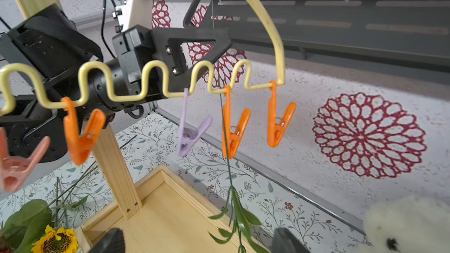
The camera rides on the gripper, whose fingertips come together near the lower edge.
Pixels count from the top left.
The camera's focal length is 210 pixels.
[INFO] offset from gripper axis to the white plush toy at pixel <423, 246>: right: 9.1 inches and down: 4.7 inches
[INFO] the white plush toy at pixel <423, 246> forward offset from fingertips along the gripper's pointing direction: 3.2 inches
